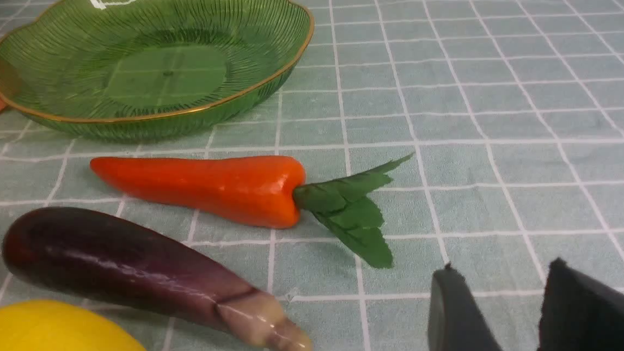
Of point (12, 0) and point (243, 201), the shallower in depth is point (243, 201).
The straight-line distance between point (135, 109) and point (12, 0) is 12.1 inches.
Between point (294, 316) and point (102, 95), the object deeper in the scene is point (102, 95).
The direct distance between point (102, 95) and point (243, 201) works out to 7.9 inches.
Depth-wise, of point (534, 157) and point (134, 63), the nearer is point (534, 157).
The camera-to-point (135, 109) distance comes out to 15.4 inches.
